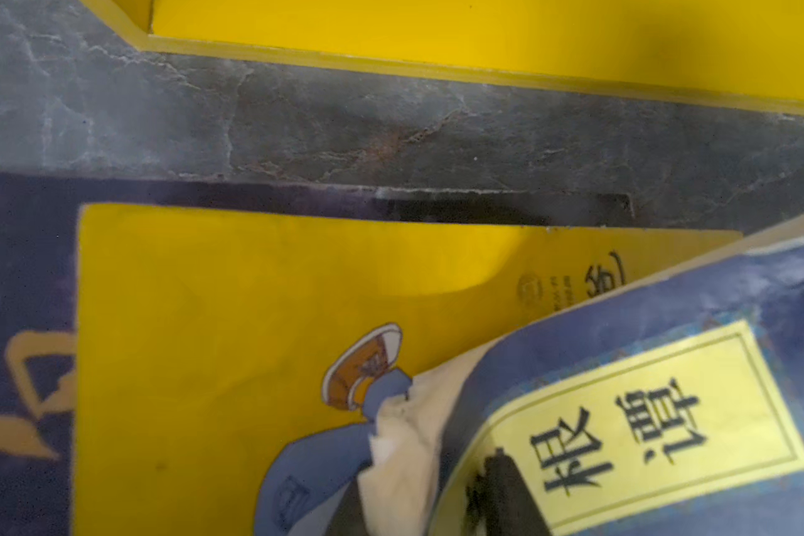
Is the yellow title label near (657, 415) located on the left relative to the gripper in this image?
No.
